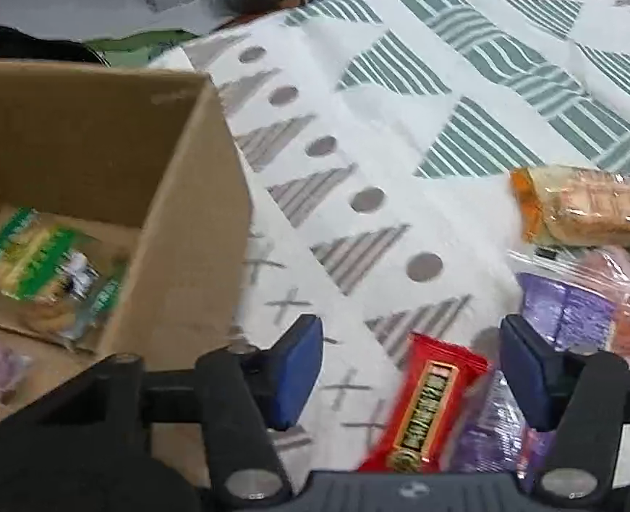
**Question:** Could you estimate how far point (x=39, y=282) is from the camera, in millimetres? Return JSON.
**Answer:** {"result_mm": 214}

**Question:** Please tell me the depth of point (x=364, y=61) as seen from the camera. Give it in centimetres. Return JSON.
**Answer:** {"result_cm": 32.5}

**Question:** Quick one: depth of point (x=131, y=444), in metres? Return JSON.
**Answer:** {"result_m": 0.071}

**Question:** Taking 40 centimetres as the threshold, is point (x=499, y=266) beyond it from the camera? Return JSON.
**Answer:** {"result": false}

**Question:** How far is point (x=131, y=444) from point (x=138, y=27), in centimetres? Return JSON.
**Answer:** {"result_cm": 129.1}

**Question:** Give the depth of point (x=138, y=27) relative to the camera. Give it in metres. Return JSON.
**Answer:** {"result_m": 1.161}

